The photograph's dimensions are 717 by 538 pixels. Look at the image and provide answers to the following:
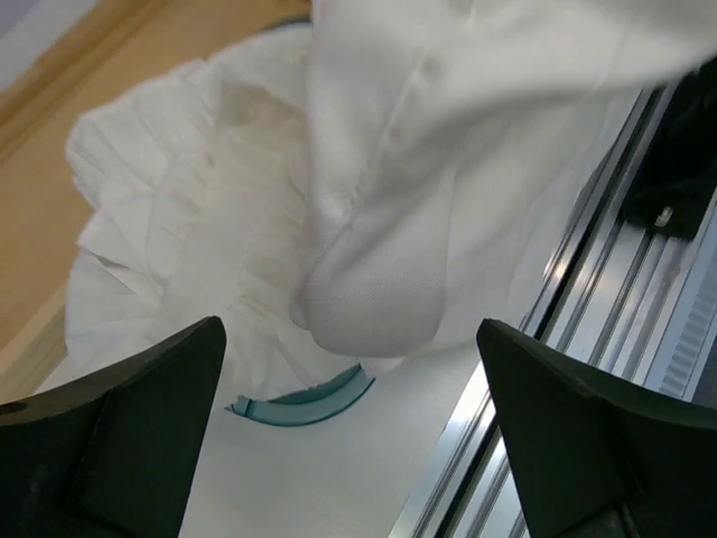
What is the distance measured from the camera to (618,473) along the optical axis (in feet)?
0.235

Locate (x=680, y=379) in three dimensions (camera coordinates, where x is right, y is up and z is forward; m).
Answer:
(0.283, -0.094, 0.382)

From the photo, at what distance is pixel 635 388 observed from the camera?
0.088m

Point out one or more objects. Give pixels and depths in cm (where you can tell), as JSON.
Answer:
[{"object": "garment", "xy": [448, 168]}, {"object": "teal tub", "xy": [303, 401], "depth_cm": 31.5}]

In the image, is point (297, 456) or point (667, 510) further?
point (297, 456)

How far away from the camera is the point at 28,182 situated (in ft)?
1.583

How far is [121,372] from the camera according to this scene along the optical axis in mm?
94

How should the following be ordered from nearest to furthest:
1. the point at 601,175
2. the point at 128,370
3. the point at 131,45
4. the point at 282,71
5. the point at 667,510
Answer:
the point at 667,510 → the point at 128,370 → the point at 282,71 → the point at 601,175 → the point at 131,45

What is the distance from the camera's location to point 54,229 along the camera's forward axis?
462 mm

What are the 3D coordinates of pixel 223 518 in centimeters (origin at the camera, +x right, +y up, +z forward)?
(-11.7, -21.0, 37.0)

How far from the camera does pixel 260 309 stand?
249 mm

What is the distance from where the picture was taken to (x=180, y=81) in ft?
1.044

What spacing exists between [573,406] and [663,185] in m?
0.443

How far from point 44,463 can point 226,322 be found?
18.3 centimetres

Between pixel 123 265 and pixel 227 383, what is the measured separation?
108 mm

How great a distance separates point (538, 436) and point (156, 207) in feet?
0.798

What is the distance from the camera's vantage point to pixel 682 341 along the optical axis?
0.391 m

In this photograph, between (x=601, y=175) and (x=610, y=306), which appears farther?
(x=601, y=175)
